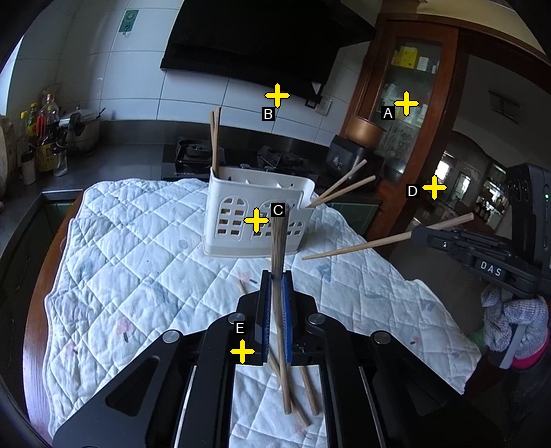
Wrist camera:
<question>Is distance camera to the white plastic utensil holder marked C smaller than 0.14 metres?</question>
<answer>no</answer>
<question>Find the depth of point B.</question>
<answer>1.049 metres</answer>
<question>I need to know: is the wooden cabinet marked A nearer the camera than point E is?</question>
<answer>no</answer>
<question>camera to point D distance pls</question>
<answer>4.464 metres</answer>
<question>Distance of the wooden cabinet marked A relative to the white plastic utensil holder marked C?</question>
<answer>1.276 metres</answer>
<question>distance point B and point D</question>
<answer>5.387 metres</answer>
